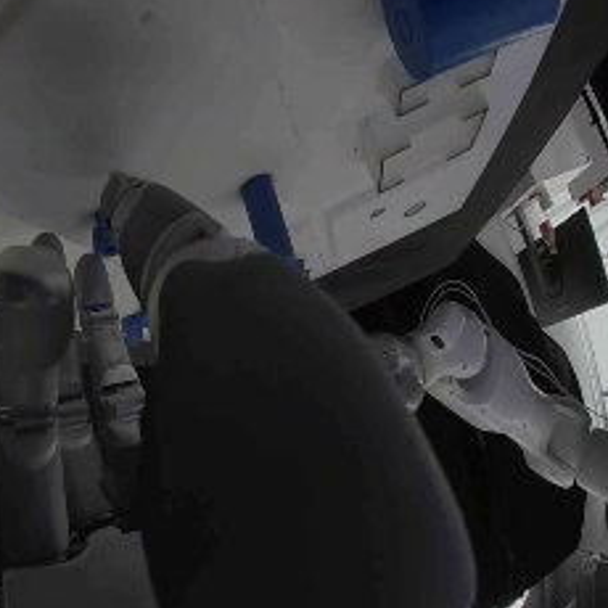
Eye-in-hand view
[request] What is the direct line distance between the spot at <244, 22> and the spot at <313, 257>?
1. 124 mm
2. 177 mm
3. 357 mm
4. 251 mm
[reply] 4.
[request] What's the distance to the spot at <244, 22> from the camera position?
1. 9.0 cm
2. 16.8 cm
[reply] 1.
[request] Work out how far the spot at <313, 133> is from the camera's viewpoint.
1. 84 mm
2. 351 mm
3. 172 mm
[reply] 3.
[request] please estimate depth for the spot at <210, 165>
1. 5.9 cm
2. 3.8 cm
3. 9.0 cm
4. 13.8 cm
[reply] 4.
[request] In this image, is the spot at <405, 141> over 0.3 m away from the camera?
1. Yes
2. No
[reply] 2.
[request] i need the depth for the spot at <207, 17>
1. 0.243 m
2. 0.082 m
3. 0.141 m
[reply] 2.
